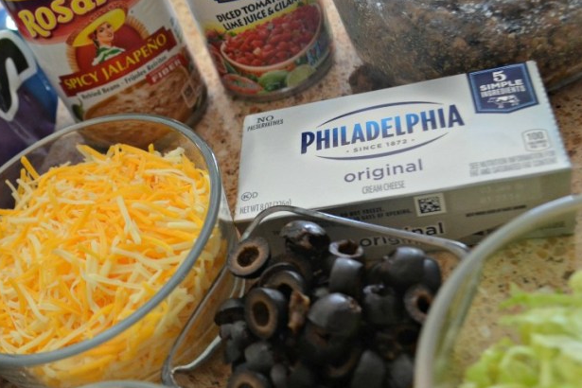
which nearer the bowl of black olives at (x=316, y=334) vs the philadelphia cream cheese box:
The bowl of black olives.
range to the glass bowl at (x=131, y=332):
13 in.
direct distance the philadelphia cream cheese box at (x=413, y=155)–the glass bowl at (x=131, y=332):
5 in.
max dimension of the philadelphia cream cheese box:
5 in.
